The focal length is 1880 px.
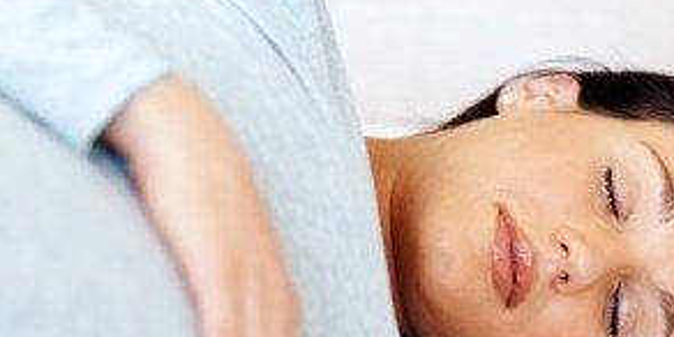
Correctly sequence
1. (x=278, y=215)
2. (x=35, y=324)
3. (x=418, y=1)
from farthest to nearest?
(x=418, y=1), (x=278, y=215), (x=35, y=324)

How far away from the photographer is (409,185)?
139 cm

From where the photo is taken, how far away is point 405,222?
53.9 inches

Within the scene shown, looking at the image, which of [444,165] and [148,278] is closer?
[148,278]

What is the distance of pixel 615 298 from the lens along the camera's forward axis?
137 cm

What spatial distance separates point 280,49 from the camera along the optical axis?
1246 millimetres

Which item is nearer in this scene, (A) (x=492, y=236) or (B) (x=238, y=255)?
(B) (x=238, y=255)

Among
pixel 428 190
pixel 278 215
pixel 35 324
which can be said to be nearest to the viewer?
pixel 35 324

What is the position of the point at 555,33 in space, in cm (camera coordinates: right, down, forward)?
(22, -13, 188)

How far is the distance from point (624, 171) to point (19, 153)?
563mm

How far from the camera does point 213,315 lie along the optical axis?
98 cm

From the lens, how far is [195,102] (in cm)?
103

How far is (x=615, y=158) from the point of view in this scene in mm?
1384

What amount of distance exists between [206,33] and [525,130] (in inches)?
11.8

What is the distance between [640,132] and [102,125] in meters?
0.54

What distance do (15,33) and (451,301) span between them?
17.5 inches

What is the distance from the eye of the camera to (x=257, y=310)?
100cm

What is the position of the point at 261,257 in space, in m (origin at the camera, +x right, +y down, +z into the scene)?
(-0.04, 0.05, 1.01)

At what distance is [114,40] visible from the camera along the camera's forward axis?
3.39 feet

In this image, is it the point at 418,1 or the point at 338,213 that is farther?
the point at 418,1

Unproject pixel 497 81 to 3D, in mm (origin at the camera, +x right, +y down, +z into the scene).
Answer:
(160, -87, 1882)

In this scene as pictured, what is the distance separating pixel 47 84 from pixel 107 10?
151 millimetres

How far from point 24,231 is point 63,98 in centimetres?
11
